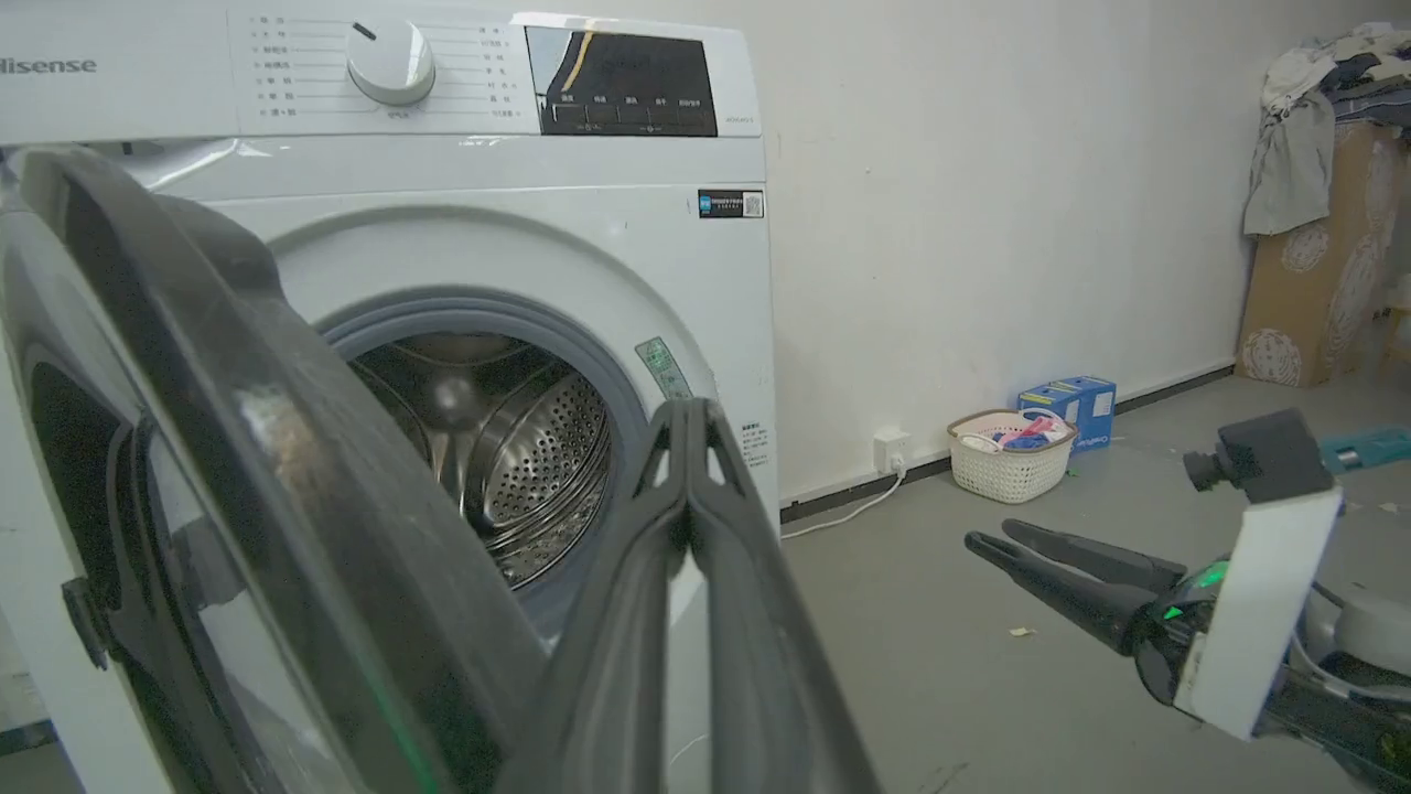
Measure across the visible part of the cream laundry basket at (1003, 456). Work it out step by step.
Actual size ≈ 28.7 cm
Edge pixels: (952, 459), (1069, 453)
Apparent size = √((1069 - 952)² + (459 - 453)²) = 117 px
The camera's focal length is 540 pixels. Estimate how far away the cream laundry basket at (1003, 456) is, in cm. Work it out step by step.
Depth = focal length · actual size / apparent size = 540 · 28.7 / 117 = 132.5 cm
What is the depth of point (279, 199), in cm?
34.3
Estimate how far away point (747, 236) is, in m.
0.49
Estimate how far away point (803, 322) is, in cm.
119.5
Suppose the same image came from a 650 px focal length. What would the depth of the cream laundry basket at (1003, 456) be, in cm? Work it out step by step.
Depth = focal length · actual size / apparent size = 650 · 28.7 / 117 = 159.4 cm
